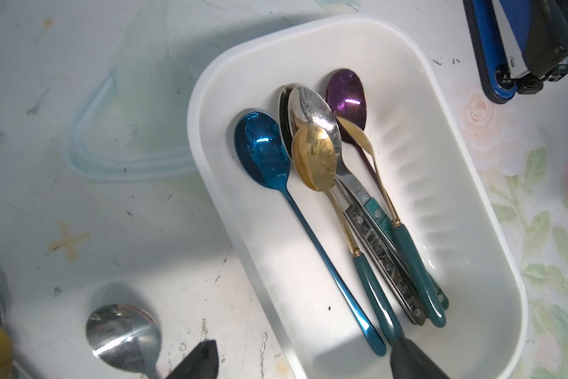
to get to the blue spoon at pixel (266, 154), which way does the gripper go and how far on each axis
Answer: Left 2.8 centimeters, then up 4.0 centimeters, then forward 10.4 centimeters
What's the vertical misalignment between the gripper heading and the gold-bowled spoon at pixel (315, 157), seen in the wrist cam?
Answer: Up 3.8 centimeters
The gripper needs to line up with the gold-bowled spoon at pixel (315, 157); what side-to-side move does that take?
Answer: Right 0.7 centimeters
